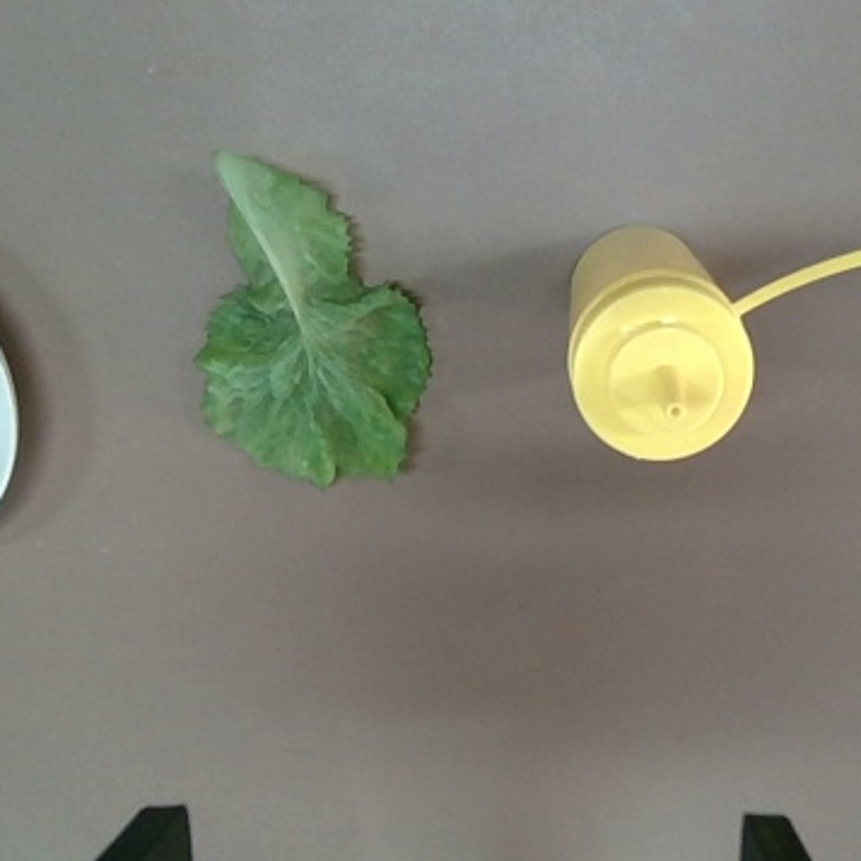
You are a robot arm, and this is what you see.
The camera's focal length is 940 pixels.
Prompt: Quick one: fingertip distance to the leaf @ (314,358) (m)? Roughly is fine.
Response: 0.34

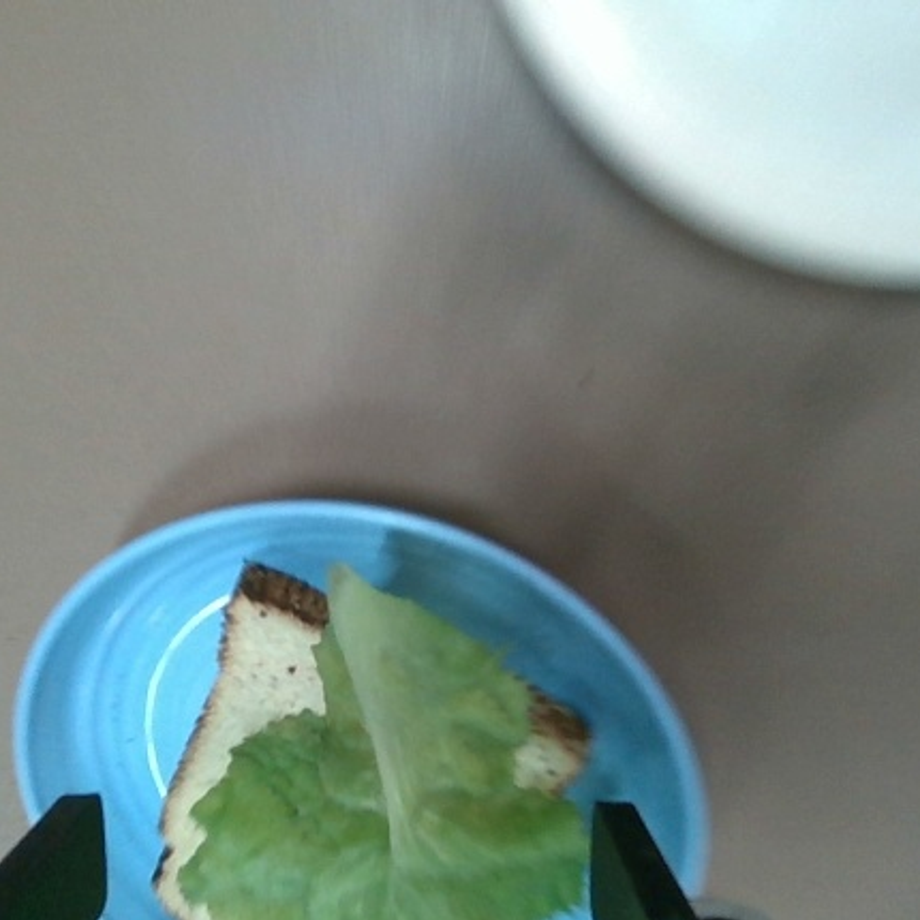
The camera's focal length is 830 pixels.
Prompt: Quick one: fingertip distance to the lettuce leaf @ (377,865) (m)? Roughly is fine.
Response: 0.07

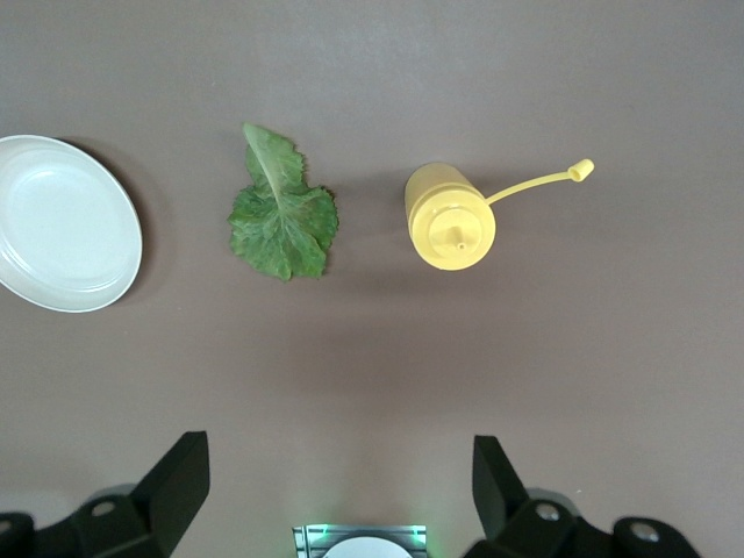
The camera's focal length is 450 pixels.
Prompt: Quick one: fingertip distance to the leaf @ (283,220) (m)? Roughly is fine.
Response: 0.35

